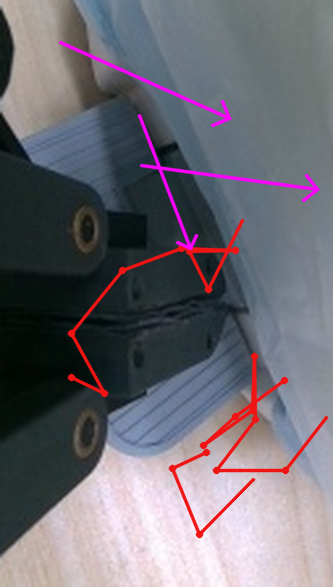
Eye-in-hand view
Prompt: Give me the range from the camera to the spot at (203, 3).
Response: 2.7 in

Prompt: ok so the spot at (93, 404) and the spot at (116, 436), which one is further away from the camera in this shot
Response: the spot at (116, 436)

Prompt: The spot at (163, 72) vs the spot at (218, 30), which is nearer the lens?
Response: the spot at (218, 30)

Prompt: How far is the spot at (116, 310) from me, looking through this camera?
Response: 3.1 in

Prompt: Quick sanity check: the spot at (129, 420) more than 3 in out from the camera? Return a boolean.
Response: true

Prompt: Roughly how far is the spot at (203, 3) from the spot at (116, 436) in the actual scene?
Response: 2.6 in

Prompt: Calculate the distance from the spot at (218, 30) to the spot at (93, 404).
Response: 2.0 in

